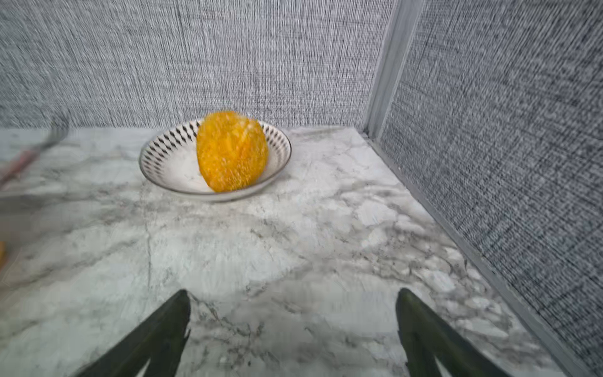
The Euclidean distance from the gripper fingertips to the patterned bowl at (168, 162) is 11.5 inches.
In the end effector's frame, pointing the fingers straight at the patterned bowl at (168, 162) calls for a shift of 7.3 inches to the left and 1.0 inches down.
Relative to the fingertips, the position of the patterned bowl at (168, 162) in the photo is higher.
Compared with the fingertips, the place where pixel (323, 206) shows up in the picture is higher.
